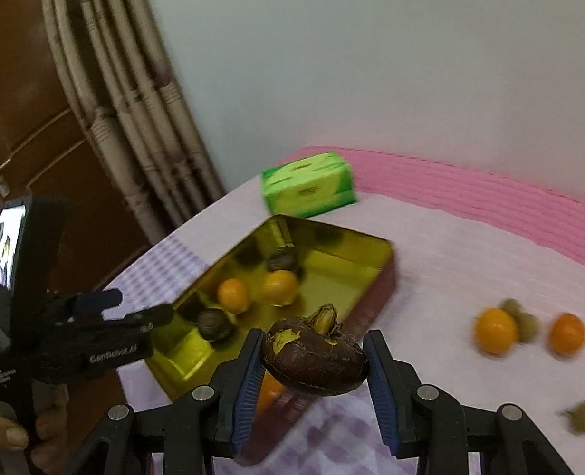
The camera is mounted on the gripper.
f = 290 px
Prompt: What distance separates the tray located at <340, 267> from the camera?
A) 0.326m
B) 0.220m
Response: A) 0.326m

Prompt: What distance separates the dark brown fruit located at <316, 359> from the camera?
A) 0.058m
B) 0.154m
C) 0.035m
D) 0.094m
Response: D) 0.094m

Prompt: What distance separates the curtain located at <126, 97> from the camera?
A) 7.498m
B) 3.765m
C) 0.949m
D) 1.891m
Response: C) 0.949m

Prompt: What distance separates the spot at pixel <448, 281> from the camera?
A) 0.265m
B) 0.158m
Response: A) 0.265m

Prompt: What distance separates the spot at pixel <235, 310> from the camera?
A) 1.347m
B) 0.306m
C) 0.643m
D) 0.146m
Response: B) 0.306m

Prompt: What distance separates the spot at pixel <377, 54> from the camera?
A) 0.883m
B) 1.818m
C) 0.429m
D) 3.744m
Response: C) 0.429m

